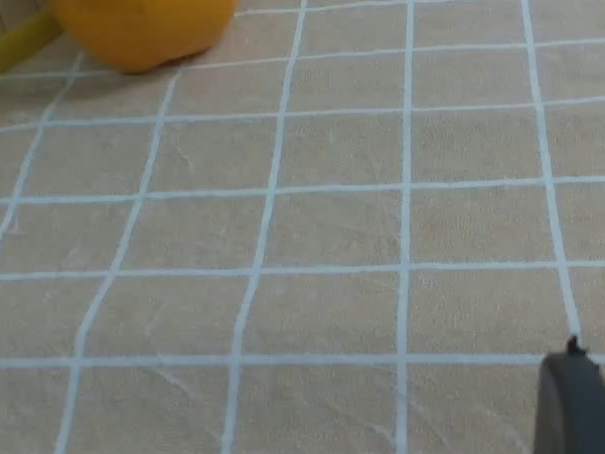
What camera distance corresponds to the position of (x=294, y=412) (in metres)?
0.258

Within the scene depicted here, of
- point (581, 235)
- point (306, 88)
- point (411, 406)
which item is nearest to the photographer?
point (411, 406)

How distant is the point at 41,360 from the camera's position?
0.936 feet

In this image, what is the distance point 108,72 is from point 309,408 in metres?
0.196

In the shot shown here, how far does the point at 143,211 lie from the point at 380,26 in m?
0.135

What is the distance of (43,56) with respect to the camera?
1.344ft

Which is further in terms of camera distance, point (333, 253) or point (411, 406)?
point (333, 253)

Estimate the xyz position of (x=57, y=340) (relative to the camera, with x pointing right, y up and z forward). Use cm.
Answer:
(-7.7, -3.6, 29.0)

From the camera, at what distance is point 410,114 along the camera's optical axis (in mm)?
342

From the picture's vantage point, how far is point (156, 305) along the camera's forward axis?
0.294m

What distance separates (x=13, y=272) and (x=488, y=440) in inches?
6.67

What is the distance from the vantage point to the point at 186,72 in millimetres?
382

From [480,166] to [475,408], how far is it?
0.098m

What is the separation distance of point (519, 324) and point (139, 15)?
190 millimetres

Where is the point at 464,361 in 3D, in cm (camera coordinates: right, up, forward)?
(4.6, -3.8, 26.1)

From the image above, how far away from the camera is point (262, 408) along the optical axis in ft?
0.855

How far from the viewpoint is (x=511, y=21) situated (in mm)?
374

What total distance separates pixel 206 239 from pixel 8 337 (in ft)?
0.232

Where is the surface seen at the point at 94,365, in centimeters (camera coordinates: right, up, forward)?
(-6.3, -4.2, 28.1)

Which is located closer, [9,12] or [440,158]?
[440,158]

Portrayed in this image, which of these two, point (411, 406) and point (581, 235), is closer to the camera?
point (411, 406)

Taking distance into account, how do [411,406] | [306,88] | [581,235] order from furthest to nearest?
[306,88]
[581,235]
[411,406]

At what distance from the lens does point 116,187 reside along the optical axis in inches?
13.30
